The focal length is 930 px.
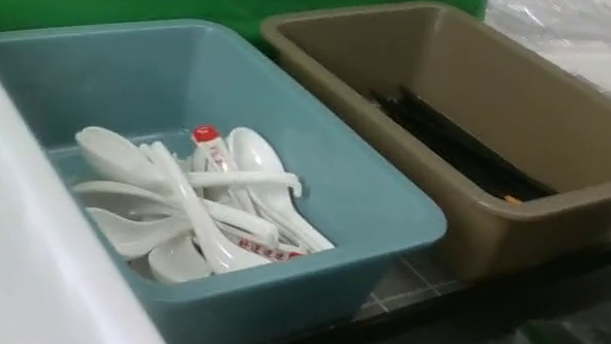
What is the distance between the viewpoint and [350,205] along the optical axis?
0.641 metres

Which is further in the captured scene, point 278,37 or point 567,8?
point 567,8

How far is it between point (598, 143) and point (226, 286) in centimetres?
42.0

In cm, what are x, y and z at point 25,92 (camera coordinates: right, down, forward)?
(-20.6, -5.9, 67.4)

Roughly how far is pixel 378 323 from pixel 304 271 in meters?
0.119

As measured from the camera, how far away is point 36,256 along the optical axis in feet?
1.332

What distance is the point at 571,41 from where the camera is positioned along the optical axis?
1147 millimetres

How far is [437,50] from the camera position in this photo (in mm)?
902

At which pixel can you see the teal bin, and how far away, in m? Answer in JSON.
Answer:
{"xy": [230, 298], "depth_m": 0.486}

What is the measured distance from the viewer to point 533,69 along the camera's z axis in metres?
0.832

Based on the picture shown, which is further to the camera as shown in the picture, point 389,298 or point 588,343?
point 389,298

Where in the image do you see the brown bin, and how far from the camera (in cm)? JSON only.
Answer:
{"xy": [499, 112], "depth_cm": 85.5}

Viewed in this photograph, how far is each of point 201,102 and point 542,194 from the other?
29.4 centimetres

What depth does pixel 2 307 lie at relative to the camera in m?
0.449

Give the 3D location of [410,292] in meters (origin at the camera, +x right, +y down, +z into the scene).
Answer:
(0.073, 0.084, 0.663)

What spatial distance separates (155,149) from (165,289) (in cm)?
17.6

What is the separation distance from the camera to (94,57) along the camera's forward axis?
2.265ft

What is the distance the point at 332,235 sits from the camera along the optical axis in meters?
0.653

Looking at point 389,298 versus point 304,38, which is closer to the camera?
point 389,298
